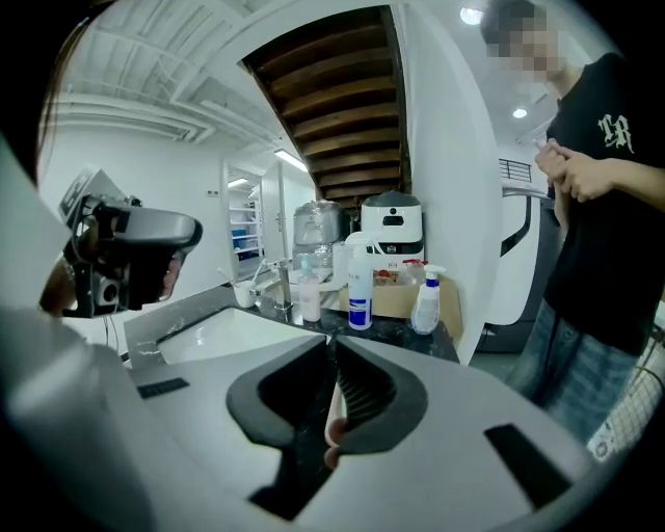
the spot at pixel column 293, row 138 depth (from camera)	1.5 m.
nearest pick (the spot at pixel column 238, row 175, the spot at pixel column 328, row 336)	The spot at pixel column 328, row 336.
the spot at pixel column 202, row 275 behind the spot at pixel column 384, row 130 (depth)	0.5 m.
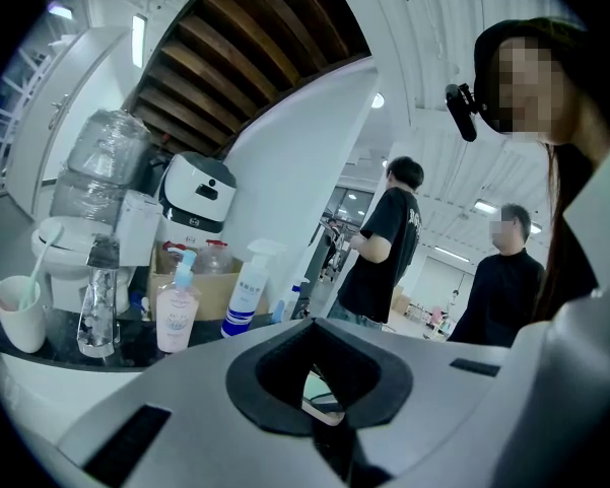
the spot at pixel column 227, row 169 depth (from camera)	1.1 m.
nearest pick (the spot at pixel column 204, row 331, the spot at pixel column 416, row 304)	The spot at pixel column 204, row 331.
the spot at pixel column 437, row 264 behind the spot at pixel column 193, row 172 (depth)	3.5 m.
